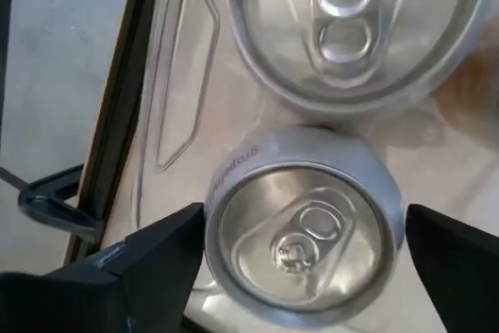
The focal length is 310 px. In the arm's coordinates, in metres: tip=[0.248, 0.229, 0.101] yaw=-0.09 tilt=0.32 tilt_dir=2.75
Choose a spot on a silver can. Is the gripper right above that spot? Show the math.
Silver can: at (306, 236)
Where the gripper would land: (297, 219)
Offset right in the picture ≈ 0.007 m
Offset up in the picture ≈ 0.003 m
Picture right, in the arm's axes = (cos(yaw), sin(yaw)) = (cos(-0.09), sin(-0.09)) = (0.996, -0.090)
Picture up, in the arm's axes = (-sin(yaw), cos(yaw)) = (0.090, 0.996)
Move = offset right × picture right + offset up × picture up = 0.007 × (0.996, -0.090) + 0.003 × (0.090, 0.996) = (0.007, 0.002) m
New position = tip + move = (0.248, 0.229) + (0.007, 0.002) = (0.255, 0.231) m
Distance to move = √(0.007² + 0.002²) = 0.007 m
Lined up (within 0.02 m)? 0.007 < 0.02, so yes
